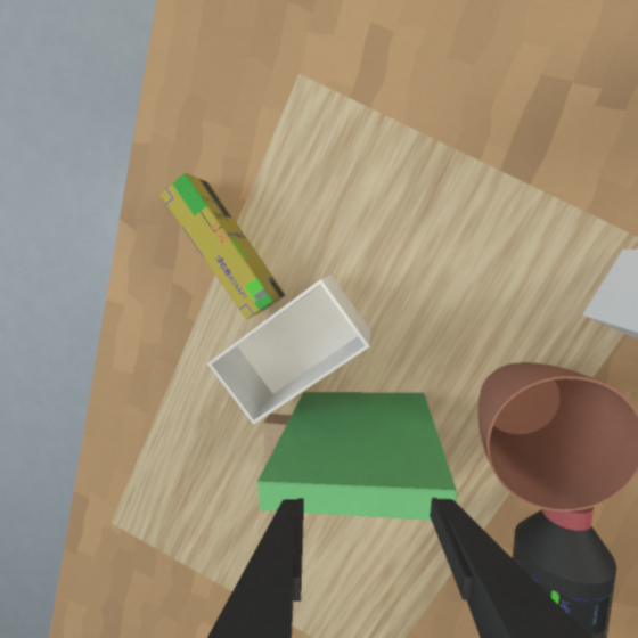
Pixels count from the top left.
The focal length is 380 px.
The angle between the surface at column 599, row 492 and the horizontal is 87 deg.
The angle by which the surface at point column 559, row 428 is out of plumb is 16 deg.
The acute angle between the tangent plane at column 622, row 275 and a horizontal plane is 90 deg.
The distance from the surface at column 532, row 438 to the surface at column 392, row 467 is 15.1 cm.
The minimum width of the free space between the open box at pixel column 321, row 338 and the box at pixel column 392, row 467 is 1.1 cm.
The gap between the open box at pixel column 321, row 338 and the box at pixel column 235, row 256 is 0.8 cm.
